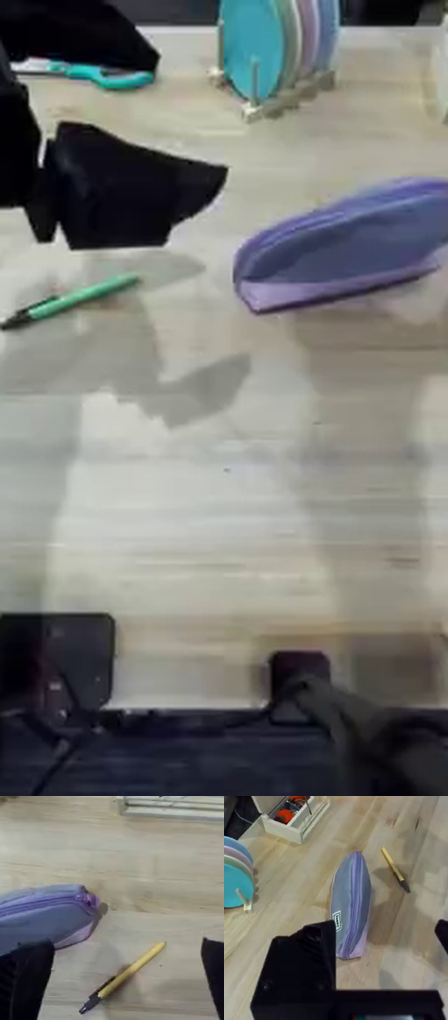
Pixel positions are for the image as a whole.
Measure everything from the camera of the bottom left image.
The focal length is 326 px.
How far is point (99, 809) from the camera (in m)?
0.51
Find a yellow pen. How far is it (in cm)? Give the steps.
Position in the image: (122, 977)
Endpoints: (79, 1012), (163, 942)
Size in the image = √((163 - 79)² + (1012 - 942)²) = 109 px
Physical size ≈ 14.6 cm
Distance from the camera = focal length × physical size / size in the image = 326 × 14.6 / 109 = 43.7 cm
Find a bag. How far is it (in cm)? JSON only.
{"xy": [11, 920], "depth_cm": 37.1}
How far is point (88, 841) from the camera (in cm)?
49.3
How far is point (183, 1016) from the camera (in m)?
0.43
